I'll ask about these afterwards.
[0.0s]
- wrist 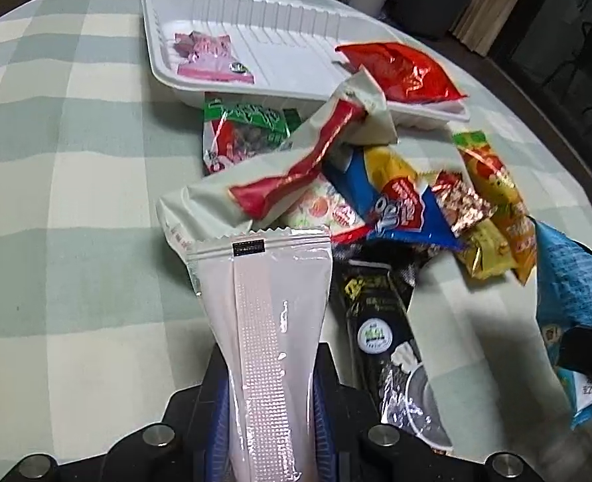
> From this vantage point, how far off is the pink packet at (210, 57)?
9.4 in
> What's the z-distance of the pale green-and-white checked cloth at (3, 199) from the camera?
6.7 in
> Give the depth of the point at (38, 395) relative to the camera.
5.0 in
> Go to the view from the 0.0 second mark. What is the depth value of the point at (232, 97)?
9.4 in
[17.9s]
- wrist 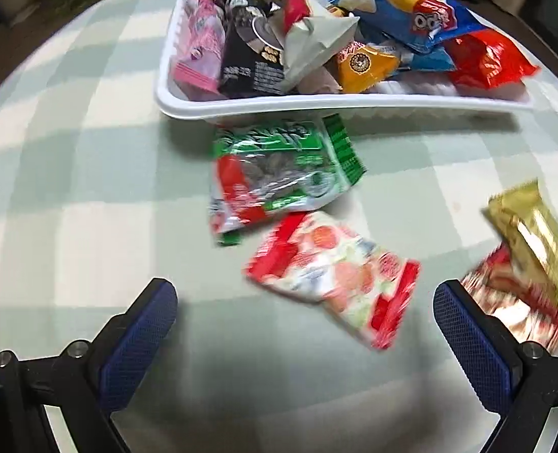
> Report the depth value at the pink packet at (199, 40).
6.6 in
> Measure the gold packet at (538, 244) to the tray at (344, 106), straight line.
5.2 in
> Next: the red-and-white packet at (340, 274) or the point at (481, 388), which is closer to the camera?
the point at (481, 388)
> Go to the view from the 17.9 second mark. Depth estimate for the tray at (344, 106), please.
5.9 in
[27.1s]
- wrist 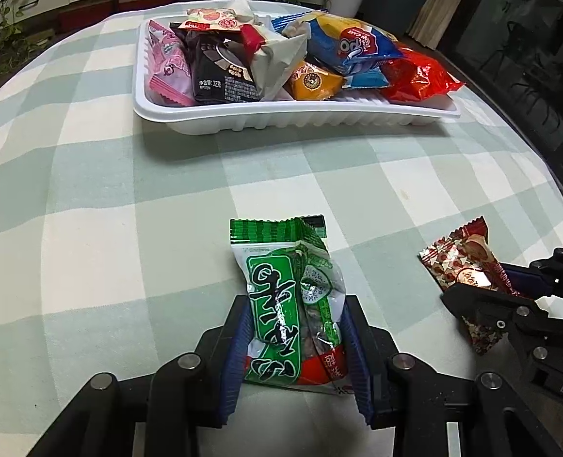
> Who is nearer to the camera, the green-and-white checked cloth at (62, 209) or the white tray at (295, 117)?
the green-and-white checked cloth
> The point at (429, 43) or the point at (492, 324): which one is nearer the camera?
the point at (492, 324)
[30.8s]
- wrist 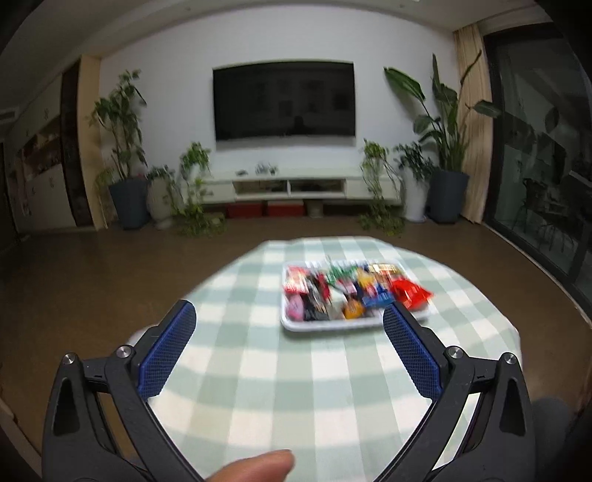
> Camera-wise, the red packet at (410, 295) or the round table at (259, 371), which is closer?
the round table
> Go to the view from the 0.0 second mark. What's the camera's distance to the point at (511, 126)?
17.2 in
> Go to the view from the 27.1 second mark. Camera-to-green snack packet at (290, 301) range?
4.4 in
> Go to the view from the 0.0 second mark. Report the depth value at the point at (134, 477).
2.4 in
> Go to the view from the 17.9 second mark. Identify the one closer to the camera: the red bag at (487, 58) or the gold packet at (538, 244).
the gold packet
